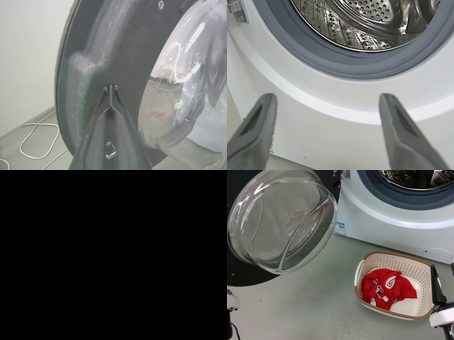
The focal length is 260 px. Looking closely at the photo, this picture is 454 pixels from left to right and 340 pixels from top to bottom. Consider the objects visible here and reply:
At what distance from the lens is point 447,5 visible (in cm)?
33.4

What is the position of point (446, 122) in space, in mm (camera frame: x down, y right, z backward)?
(57, 158, -407)

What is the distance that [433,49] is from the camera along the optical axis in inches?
14.66

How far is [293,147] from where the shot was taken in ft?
2.081

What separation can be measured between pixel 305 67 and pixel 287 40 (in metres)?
0.059

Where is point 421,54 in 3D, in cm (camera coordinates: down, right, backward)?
(-4.4, 11.4, -38.3)

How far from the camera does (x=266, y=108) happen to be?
0.102 m

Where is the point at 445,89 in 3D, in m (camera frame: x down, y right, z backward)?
(0.006, 0.152, -0.396)

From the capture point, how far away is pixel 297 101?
52.7 centimetres

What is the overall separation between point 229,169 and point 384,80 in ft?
1.228

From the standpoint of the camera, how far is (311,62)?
1.573ft

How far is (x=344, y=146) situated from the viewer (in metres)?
0.547

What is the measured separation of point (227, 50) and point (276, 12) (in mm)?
150

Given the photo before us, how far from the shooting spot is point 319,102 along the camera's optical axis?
20.50 inches

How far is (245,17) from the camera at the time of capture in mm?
485

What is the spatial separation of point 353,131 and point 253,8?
0.295m

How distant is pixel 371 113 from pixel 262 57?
245 millimetres

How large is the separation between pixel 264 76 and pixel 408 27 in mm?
452
